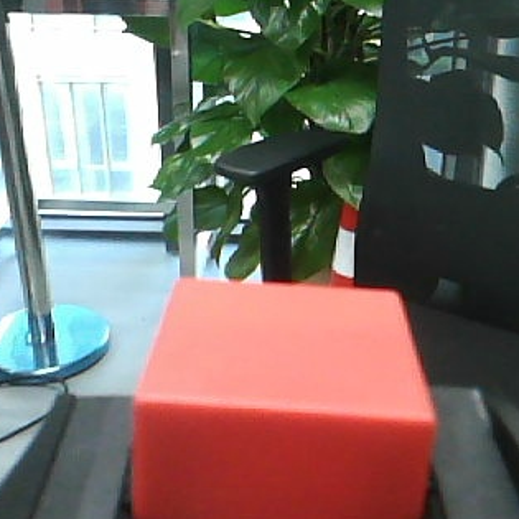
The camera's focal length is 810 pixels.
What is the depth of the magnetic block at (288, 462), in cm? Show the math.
Actual size: about 3.1 cm
Edges: (132, 452), (430, 472)
Size in pixels = sqrt((430 - 132)^2 + (472 - 452)^2) = 299 px
Depth = focal length * actual size / size in pixels = 810 * 3.1 / 299 = 8.4 cm
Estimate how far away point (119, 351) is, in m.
1.954
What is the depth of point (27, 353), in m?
1.871
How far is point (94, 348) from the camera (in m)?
1.893
